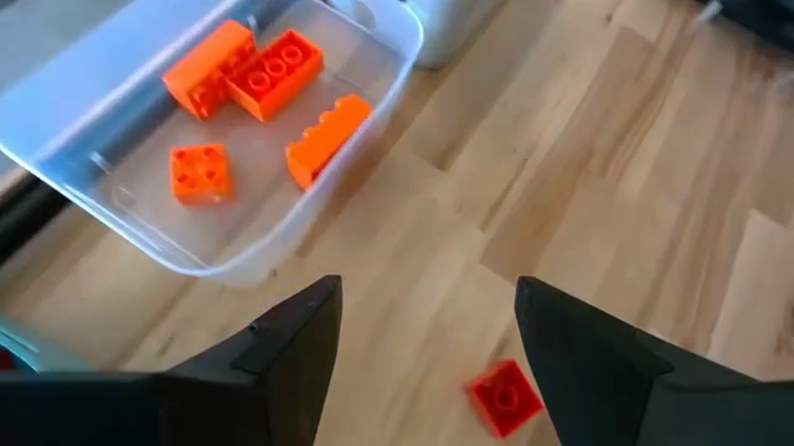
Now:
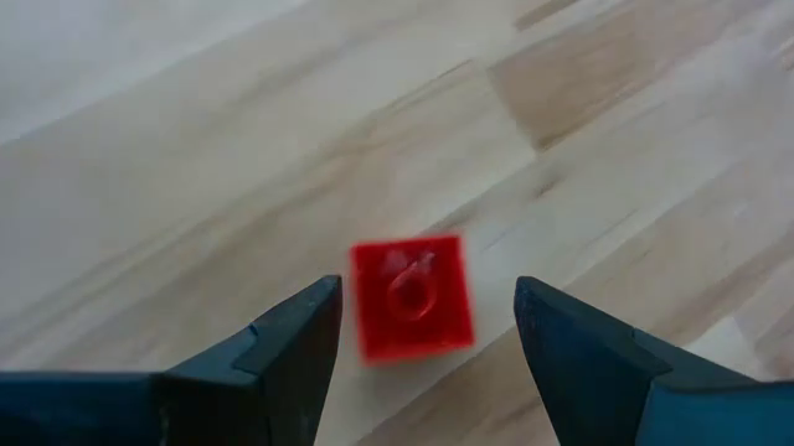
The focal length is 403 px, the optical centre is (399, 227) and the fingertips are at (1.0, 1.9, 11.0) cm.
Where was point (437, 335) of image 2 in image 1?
[522, 418]
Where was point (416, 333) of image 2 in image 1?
[514, 422]
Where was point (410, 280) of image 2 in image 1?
[502, 391]
